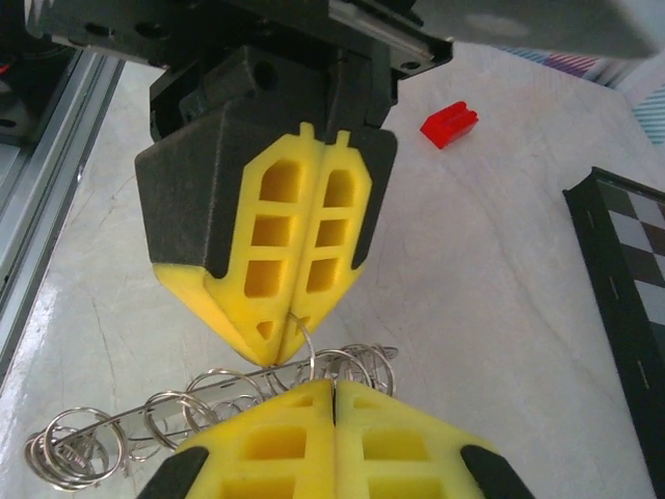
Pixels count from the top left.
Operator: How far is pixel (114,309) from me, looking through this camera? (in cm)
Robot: 24.2 centimetres
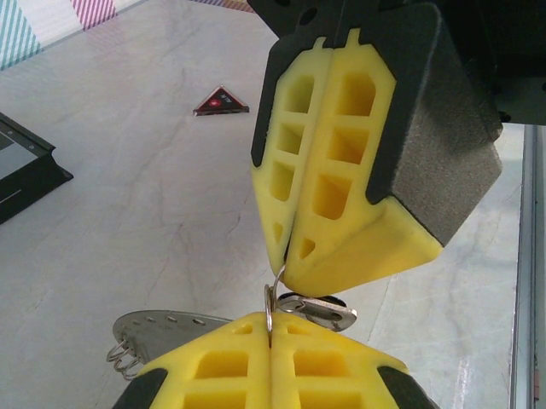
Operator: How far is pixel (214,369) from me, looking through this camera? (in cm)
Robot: 7.2 centimetres
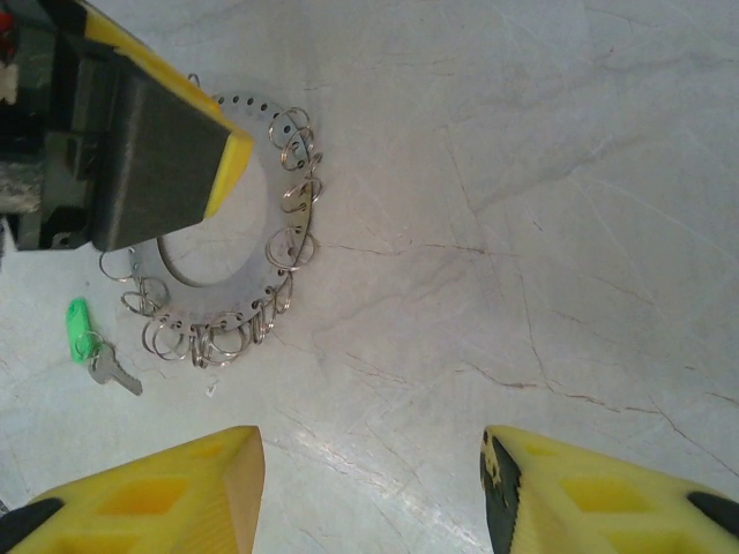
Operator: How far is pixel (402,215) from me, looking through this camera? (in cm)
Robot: 20.2 centimetres
